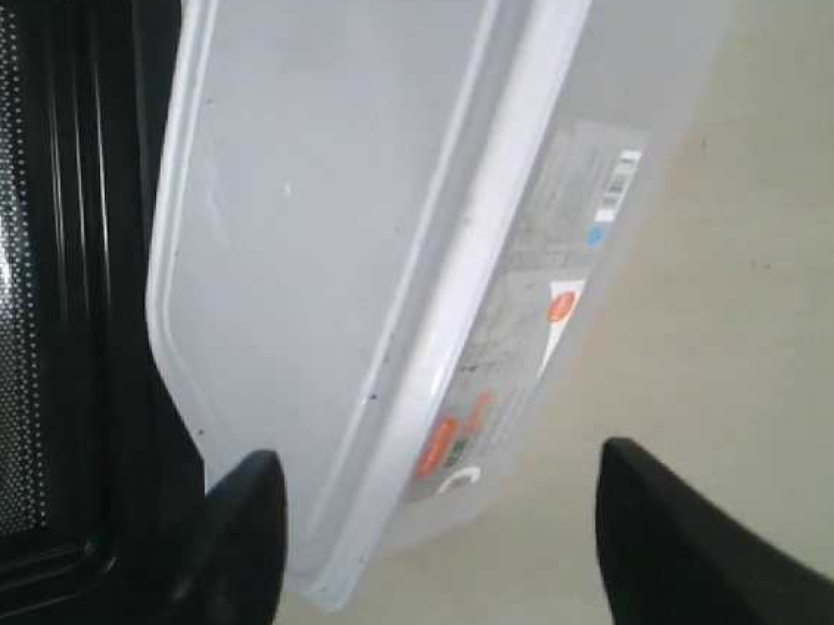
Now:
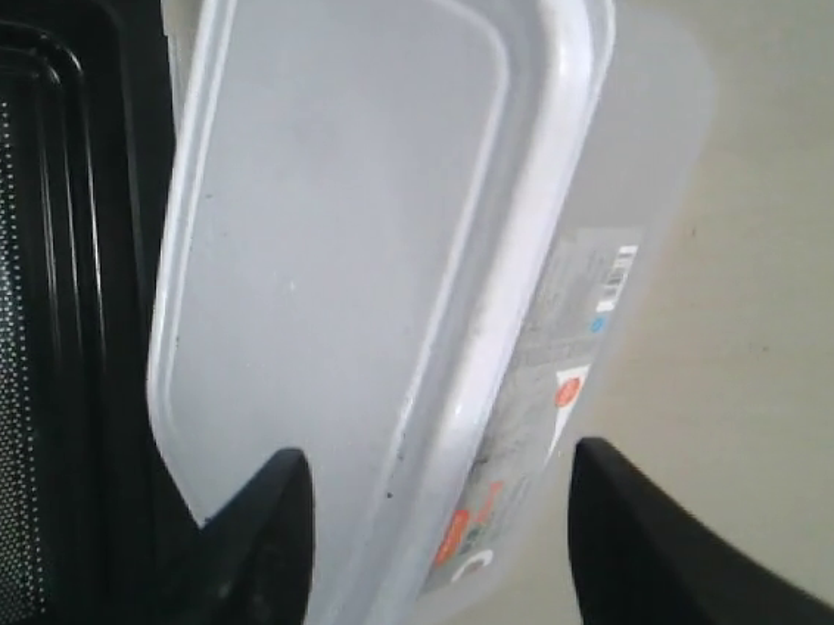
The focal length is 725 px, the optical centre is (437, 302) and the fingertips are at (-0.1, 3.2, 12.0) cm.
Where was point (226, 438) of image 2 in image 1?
[220, 350]
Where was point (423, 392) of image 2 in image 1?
[411, 291]
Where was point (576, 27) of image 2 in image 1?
out of view
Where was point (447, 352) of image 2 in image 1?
[435, 250]
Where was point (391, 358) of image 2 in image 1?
[381, 259]
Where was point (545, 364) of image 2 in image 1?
[538, 271]
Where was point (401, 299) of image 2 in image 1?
[392, 197]
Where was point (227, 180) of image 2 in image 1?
[227, 84]
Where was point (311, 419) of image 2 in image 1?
[302, 323]
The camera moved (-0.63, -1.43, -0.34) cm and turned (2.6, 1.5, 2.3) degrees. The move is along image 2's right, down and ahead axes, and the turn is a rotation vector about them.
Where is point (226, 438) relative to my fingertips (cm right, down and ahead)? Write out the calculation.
Match in image 1: (220, 350)
Lens distortion: small
Corrected for the turn = (220, 350) rotated by (-2.6, -1.5, -2.3) degrees = (201, 393)
Disparity in y = 393 - 438 = -45 px
Pixels from centre = 393 - 302 = 91 px
Depth = (focal length * move down - pixels from centre * move ahead) / disparity = (725 * (-1.43) - 91 * (-0.34)) / (-45) = (-1036.75 - (-30.94)) / (-45) = -1005.81 / (-45) = 22.4 cm
Right of the camera = (x - centre x) * depth / focal length = (226 - 437) * 22.4 / 725 = -6.5 cm
Down from the camera = (y - centre y) * depth / focal length = (438 - 302) * 22.4 / 725 = 4.2 cm
From the fingertips = (right, down, depth) - fingertips = (-6.5, 4.2, 22.4) - (-0.1, 3.2, 12.0) = (-6.4, 1.0, 10.4) cm
Would the fingertips close on that exact spot? no
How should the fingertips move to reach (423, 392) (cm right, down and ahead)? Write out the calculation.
Match in image 1: (411, 291)
Lens distortion: small
Corrected for the turn = (411, 291) rotated by (-2.6, -1.5, -2.3) degrees = (392, 325)
Disparity in y = 325 - 392 = -67 px
Pixels from centre = 325 - 302 = 23 px
Depth = (focal length * move down - pixels from centre * move ahead) / disparity = (725 * (-1.43) - 23 * (-0.34)) / (-67) = (-1036.75 - (-7.82)) / (-67) = -1028.93 / (-67) = 15.4 cm
Right of the camera = (x - centre x) * depth / focal length = (423 - 437) * 15.4 / 725 = -0.3 cm
Down from the camera = (y - centre y) * depth / focal length = (392 - 302) * 15.4 / 725 = 1.9 cm
From the fingertips = (right, down, depth) - fingertips = (-0.3, 1.9, 15.4) - (-0.1, 3.2, 12.0) = (-0.2, -1.3, 3.4) cm
Would the fingertips close on that exact spot? no
